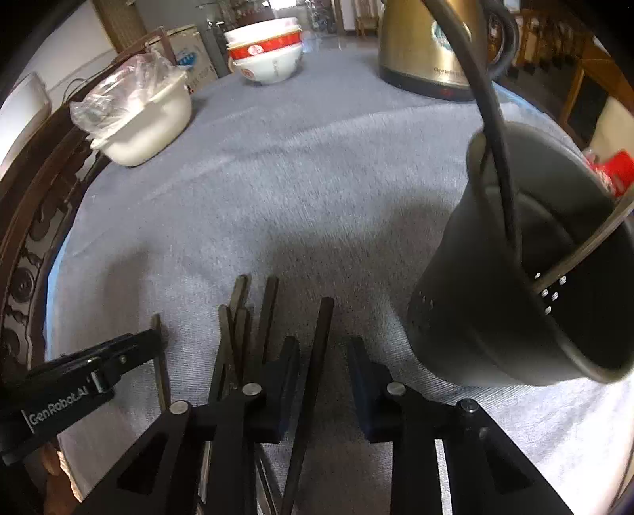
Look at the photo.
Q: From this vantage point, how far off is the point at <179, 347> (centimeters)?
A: About 13.9 cm.
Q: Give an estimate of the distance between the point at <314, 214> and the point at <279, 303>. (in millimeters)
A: About 66 mm.
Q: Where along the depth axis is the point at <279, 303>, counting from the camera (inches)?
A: About 5.6 in.
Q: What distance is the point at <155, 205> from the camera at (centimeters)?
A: About 20.5 cm.
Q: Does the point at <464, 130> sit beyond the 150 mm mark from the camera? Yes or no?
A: Yes.
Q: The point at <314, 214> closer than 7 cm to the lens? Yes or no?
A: No.
